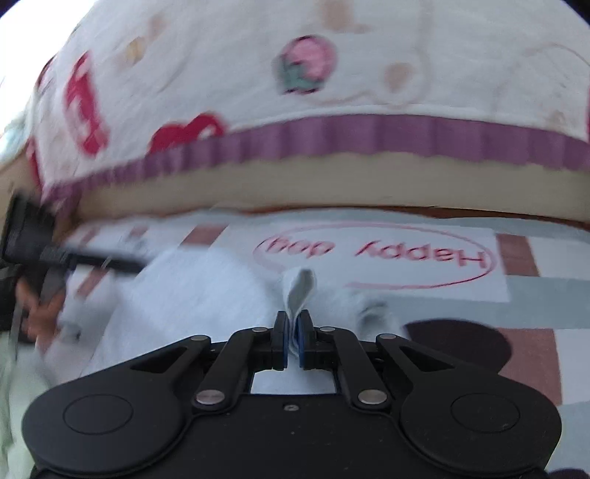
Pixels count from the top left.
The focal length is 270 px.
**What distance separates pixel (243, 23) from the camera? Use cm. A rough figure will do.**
23 cm

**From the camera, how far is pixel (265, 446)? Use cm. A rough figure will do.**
4 cm

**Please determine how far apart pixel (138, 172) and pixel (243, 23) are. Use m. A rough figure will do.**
0.36 m

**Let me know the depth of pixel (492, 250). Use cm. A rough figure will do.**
23 cm

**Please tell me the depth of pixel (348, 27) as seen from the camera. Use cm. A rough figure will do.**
20 cm

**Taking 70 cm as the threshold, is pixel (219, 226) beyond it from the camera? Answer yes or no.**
No

